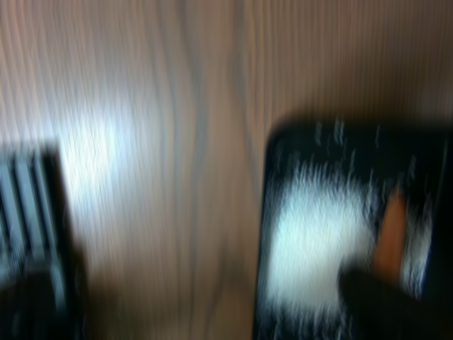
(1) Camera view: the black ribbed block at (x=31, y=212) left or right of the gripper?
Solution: left
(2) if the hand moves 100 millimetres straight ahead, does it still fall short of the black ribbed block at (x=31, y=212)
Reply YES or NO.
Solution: YES
